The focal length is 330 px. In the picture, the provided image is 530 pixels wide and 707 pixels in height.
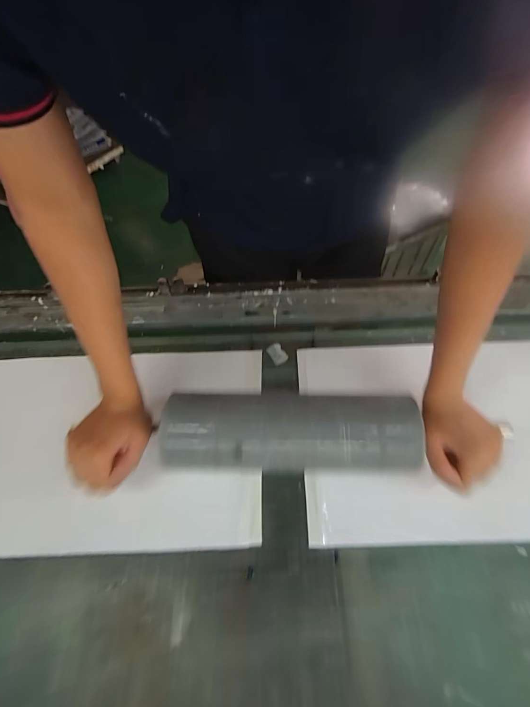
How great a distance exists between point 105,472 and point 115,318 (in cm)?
20.5

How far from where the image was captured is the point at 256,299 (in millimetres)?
696

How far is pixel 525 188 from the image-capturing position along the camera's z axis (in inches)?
11.05

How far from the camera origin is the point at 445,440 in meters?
0.428

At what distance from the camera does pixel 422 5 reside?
314mm

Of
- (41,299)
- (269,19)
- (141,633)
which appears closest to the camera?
(269,19)

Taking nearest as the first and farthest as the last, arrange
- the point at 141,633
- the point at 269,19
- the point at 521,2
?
the point at 521,2
the point at 269,19
the point at 141,633

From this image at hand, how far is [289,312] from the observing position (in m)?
0.699

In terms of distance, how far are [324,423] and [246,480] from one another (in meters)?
0.163

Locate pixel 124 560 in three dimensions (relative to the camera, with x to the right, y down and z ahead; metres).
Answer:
(-0.193, 0.283, 0.484)

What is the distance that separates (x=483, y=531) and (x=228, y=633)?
1.161 ft

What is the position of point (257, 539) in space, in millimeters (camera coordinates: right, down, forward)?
(-8, 260, 483)

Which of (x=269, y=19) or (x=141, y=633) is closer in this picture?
(x=269, y=19)

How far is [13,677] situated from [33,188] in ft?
1.844

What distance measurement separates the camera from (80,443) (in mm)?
460

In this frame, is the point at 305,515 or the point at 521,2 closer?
the point at 521,2

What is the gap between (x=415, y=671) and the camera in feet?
1.315

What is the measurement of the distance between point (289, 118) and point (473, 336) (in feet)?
1.267

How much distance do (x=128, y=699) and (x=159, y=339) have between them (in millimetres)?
496

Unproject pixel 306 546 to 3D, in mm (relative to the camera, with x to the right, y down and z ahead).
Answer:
(61, 266, 474)

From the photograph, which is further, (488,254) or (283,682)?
(283,682)

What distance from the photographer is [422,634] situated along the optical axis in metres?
0.415

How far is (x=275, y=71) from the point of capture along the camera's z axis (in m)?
0.415
